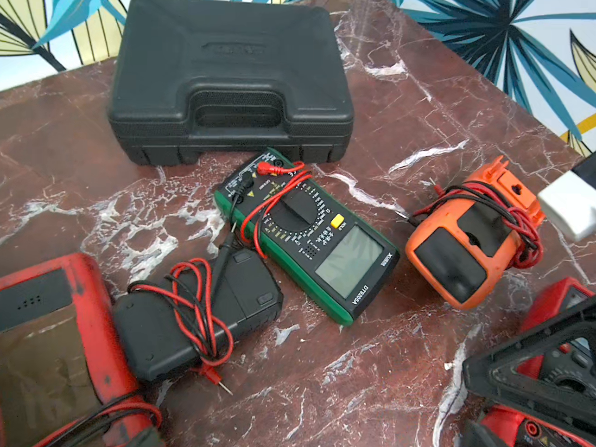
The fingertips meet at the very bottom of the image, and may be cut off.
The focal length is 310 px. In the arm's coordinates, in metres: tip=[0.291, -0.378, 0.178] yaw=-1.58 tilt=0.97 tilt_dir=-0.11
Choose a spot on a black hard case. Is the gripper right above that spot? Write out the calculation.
Black hard case: pixel (230, 72)
Spot straight below the gripper: (282, 440)
Error right in the picture ≈ -0.067 m
Error up in the picture ≈ 0.301 m
Picture right, in the arm's axes = (cos(yaw), sin(yaw)) = (cos(-1.58), sin(-1.58)) = (-0.009, -1.000)
Picture up, in the arm's axes = (-sin(yaw), cos(yaw)) = (1.000, -0.009)
Move = error right · picture right + error up · picture up = -0.067 · (-0.009, -1.000) + 0.301 · (1.000, -0.009) = (0.302, 0.064) m
Target = tip + move = (0.291, -0.378) + (0.302, 0.064) = (0.593, -0.314) m
Length of the move = √(0.302² + 0.064²) = 0.309 m
Lined up (within 0.02 m)? 0.309 ≥ 0.02, so no
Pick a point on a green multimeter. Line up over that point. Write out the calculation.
Green multimeter: pixel (312, 241)
Spot straight below the gripper: (282, 440)
Error right in the picture ≈ 0.019 m
Error up in the picture ≈ 0.146 m
Picture right, in the arm's axes = (cos(yaw), sin(yaw)) = (cos(-1.58), sin(-1.58)) = (-0.009, -1.000)
Picture up, in the arm's axes = (-sin(yaw), cos(yaw)) = (1.000, -0.009)
Move = error right · picture right + error up · picture up = 0.019 · (-0.009, -1.000) + 0.146 · (1.000, -0.009) = (0.146, -0.020) m
Target = tip + move = (0.291, -0.378) + (0.146, -0.020) = (0.437, -0.398) m
Length of the move = √(0.146² + (-0.020)²) = 0.147 m
Lined up before moving (within 0.02 m)? 0.147 ≥ 0.02, so no
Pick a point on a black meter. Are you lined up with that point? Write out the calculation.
Black meter: pixel (155, 336)
Spot straight below the gripper: (282, 440)
Error right in the picture ≈ -0.095 m
Error up in the picture ≈ 0.061 m
Picture right, in the arm's axes = (cos(yaw), sin(yaw)) = (cos(-1.58), sin(-1.58)) = (-0.009, -1.000)
Picture up, in the arm's axes = (-sin(yaw), cos(yaw)) = (1.000, -0.009)
Move = error right · picture right + error up · picture up = -0.095 · (-0.009, -1.000) + 0.061 · (1.000, -0.009) = (0.062, 0.094) m
Target = tip + move = (0.291, -0.378) + (0.062, 0.094) = (0.353, -0.284) m
Length of the move = √(0.062² + 0.094²) = 0.113 m
Lined up (within 0.02 m)? 0.113 ≥ 0.02, so no
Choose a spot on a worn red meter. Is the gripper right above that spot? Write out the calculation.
Worn red meter: pixel (37, 347)
Spot straight below the gripper: (282, 440)
Error right in the picture ≈ -0.170 m
Error up in the picture ≈ 0.052 m
Picture right, in the arm's axes = (cos(yaw), sin(yaw)) = (cos(-1.58), sin(-1.58)) = (-0.009, -1.000)
Picture up, in the arm's axes = (-sin(yaw), cos(yaw)) = (1.000, -0.009)
Move = error right · picture right + error up · picture up = -0.170 · (-0.009, -1.000) + 0.052 · (1.000, -0.009) = (0.054, 0.170) m
Target = tip + move = (0.291, -0.378) + (0.054, 0.170) = (0.345, -0.208) m
Length of the move = √(0.054² + 0.170²) = 0.178 m
Lined up (within 0.02 m)? 0.178 ≥ 0.02, so no
